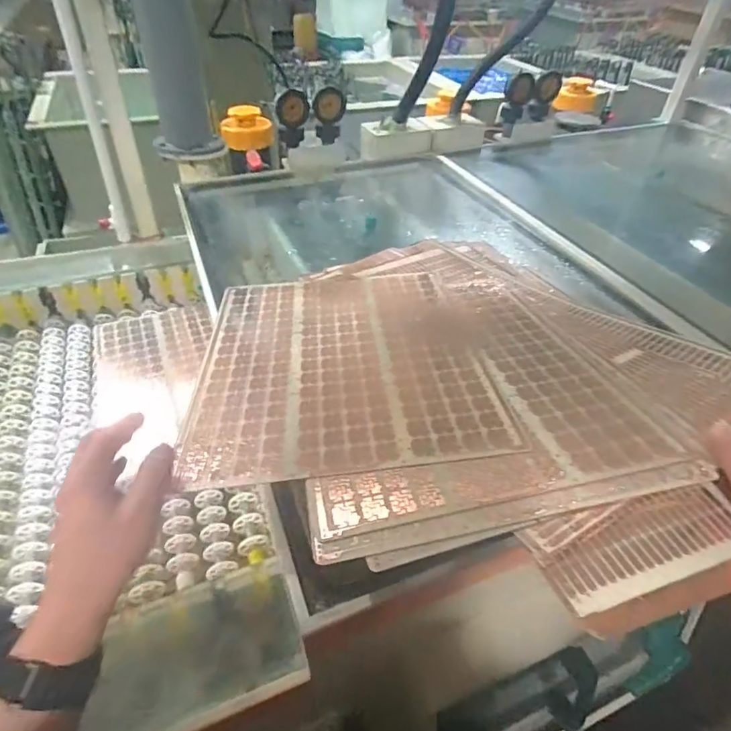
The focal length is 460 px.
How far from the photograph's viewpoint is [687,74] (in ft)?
4.235

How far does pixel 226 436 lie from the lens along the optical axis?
0.454m

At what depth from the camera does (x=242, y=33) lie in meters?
1.630

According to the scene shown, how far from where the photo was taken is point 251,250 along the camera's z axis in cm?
101.7

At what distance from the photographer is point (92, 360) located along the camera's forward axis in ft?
2.798

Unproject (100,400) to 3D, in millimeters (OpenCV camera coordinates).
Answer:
(-446, 59, 783)

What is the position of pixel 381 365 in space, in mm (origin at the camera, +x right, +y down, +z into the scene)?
(18, 0, 543)

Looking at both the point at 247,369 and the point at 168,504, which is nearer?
the point at 247,369

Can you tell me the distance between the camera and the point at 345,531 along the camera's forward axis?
0.364 m

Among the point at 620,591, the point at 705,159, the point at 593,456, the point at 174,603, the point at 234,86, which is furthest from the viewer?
the point at 234,86

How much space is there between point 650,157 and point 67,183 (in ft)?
7.078

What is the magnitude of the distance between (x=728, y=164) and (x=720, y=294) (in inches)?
18.68

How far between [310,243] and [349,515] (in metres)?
0.628

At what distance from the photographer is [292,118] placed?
1035mm

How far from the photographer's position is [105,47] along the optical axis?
810 mm

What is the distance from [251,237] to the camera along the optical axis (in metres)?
1.019

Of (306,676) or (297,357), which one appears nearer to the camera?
(306,676)

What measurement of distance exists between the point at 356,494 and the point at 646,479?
240mm

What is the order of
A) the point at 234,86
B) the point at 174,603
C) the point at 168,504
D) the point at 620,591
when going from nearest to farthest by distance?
the point at 620,591 < the point at 174,603 < the point at 168,504 < the point at 234,86

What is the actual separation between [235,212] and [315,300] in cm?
46.3

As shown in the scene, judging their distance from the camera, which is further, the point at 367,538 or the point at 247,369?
the point at 247,369

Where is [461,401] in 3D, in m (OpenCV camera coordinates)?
(0.099, 0.037, 0.479)

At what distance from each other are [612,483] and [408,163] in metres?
0.968
